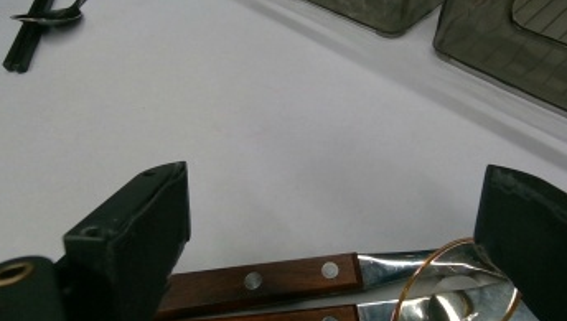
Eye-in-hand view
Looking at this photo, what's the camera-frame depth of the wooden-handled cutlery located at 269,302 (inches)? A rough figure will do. Approximately 5 inches.
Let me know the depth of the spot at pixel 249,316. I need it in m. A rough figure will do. The spot at pixel 249,316 sits about 0.12 metres away.
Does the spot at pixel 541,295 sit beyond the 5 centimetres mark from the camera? yes
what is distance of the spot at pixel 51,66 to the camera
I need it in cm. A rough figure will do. It's 24 centimetres away.
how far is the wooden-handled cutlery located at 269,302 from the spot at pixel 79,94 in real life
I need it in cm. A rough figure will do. I'd say 17 centimetres.
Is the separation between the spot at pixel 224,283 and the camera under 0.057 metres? no
